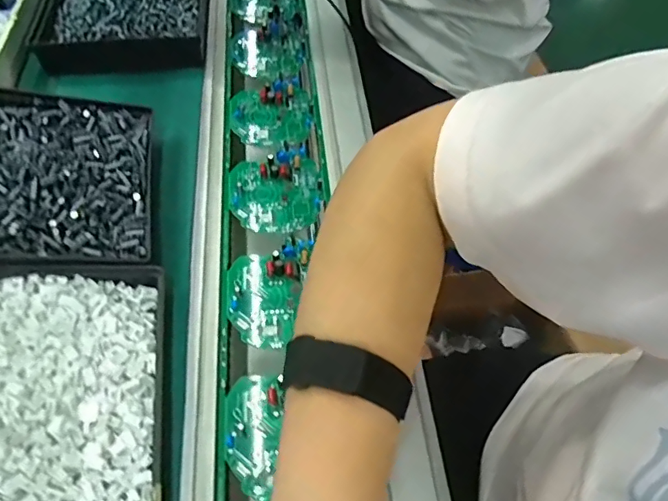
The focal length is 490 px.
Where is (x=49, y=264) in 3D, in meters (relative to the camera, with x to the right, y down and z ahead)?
(-0.191, 0.009, 0.330)

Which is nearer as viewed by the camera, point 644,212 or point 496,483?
point 644,212

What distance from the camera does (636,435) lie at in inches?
9.97

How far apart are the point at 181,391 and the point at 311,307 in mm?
139

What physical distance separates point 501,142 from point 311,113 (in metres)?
0.307

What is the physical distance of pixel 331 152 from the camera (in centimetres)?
46.8

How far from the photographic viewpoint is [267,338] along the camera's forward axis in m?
0.367

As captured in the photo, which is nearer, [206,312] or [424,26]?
[206,312]

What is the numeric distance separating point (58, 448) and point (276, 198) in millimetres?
250

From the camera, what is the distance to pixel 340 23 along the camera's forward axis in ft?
1.846

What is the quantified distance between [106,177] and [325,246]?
0.214 meters

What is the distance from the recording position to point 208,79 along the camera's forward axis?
0.504 metres

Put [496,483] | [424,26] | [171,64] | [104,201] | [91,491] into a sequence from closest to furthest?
[91,491], [104,201], [496,483], [171,64], [424,26]

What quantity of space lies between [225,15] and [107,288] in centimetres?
39.0

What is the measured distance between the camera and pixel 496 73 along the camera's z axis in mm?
736

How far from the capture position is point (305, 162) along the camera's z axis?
1.532 ft

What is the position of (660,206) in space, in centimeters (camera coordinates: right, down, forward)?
(12.5, -1.7, 19.1)

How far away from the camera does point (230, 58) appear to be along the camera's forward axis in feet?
1.797

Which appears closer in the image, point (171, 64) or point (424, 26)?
point (171, 64)

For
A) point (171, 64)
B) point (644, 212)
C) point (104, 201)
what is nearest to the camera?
point (644, 212)

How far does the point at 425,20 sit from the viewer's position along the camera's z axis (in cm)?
72.0

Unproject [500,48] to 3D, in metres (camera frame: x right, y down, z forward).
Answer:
(0.243, -0.295, 0.724)

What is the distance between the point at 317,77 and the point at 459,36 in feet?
0.960
